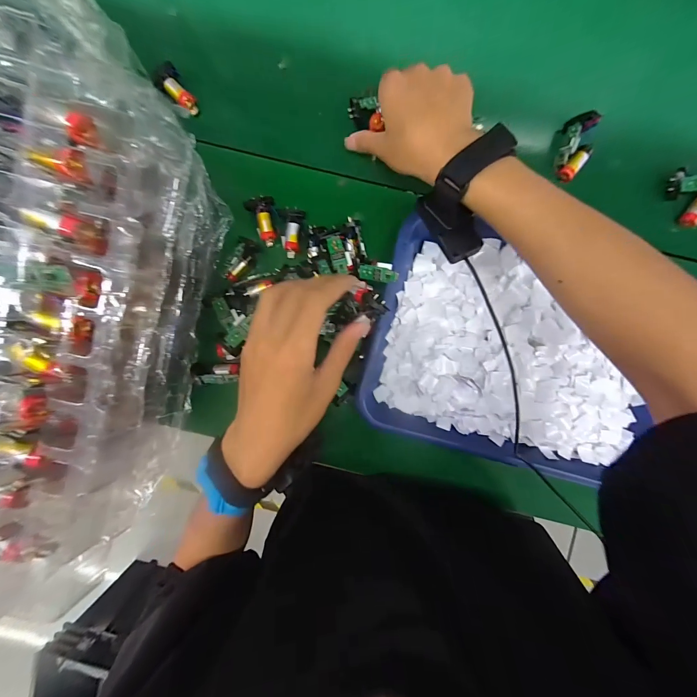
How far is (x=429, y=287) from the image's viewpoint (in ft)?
1.173

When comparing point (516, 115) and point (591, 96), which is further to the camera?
point (516, 115)

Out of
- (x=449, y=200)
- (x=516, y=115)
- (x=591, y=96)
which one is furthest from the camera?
(x=516, y=115)

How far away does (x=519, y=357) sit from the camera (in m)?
0.355

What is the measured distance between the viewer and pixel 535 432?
1.192 ft

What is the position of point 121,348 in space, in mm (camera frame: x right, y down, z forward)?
(-151, 0, 209)

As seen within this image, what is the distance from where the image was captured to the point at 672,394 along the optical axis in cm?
18.9

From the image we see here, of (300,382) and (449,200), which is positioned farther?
(449,200)

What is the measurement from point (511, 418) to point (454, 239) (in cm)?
21.8

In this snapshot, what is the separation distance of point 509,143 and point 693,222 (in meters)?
0.292

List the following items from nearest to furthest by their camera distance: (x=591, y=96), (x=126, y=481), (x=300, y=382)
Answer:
(x=300, y=382) → (x=126, y=481) → (x=591, y=96)

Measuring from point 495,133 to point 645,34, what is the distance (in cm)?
52.6

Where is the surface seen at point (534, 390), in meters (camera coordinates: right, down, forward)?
(0.207, 0.047, 0.350)

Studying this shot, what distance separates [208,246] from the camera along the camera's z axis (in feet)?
1.147

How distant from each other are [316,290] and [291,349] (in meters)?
0.051

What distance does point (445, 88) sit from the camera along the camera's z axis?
0.256m

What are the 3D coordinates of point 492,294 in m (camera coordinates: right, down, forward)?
(0.163, -0.061, 0.356)

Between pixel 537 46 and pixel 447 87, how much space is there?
20.50 inches

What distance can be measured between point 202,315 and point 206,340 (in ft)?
0.101

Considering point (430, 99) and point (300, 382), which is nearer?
point (300, 382)

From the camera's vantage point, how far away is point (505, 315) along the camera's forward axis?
0.357m

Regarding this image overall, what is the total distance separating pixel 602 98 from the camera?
53.0 cm

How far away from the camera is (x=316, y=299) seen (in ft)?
0.754
